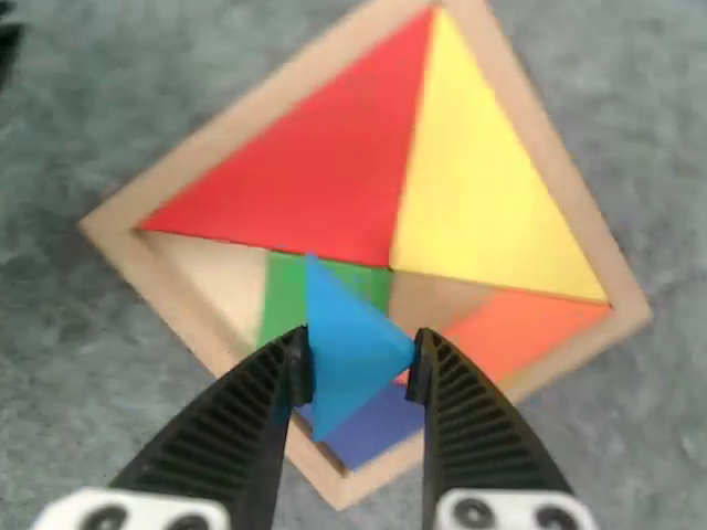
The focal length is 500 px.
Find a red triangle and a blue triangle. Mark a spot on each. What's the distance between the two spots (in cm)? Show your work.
Red triangle: pixel (315, 187), depth: about 13.4 cm
Blue triangle: pixel (359, 348), depth: about 11.3 cm
Offset in the image plane: about 4.1 cm
Depth offset = 13.4 - 11.3 = 2.1 cm
Total distance = sqrt(offset in the image plane^2 + depth offset^2) = sqrt(4.1^2 + 2.1^2) = 4.6 cm
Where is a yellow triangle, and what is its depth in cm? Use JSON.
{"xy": [479, 218], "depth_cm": 14.0}
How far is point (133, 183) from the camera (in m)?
0.133
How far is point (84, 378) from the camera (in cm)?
15.7
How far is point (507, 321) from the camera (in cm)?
15.0
